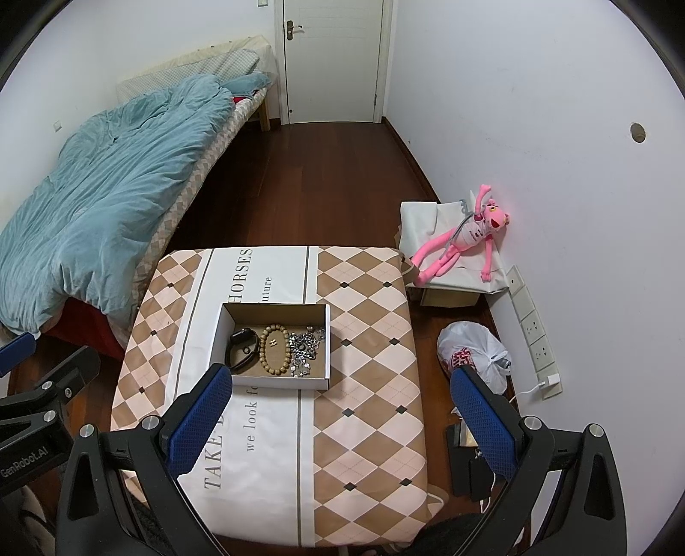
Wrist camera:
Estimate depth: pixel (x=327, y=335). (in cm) The depth is 37.6cm.
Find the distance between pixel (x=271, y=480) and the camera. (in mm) The camera is 310mm from pixel (x=271, y=480).
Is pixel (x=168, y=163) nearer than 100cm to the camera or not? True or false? True.
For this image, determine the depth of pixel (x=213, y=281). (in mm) It's about 510mm away.
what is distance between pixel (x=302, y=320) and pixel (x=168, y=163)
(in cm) approx 68.9cm
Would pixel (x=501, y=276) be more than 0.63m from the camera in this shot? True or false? True.
